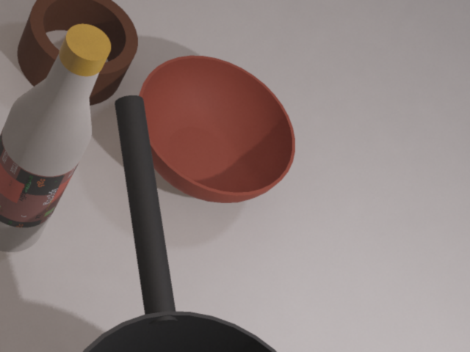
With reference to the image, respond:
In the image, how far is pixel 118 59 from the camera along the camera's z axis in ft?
3.012

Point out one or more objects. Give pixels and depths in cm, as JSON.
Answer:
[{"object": "bottle", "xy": [48, 138], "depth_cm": 71.1}]

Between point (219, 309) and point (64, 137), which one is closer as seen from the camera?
point (64, 137)

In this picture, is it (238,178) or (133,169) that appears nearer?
(133,169)

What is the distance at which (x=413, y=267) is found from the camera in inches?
39.01

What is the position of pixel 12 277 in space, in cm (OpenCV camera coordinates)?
(-17.6, 8.0, 81.5)

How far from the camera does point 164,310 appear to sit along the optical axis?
719 mm

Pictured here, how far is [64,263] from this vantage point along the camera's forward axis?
841 mm

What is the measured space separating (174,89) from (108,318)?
9.41 inches

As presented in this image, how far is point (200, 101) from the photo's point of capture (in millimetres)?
976

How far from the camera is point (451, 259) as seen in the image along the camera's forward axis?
101.6 cm

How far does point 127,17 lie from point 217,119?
12.7 centimetres

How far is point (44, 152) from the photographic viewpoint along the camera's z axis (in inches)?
28.25

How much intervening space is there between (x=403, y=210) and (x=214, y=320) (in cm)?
35.4

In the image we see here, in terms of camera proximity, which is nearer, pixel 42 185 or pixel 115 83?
pixel 42 185

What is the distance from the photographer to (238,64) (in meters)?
1.044

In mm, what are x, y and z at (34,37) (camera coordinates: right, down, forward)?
(-173, -120, 894)

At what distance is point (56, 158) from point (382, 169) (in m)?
0.424
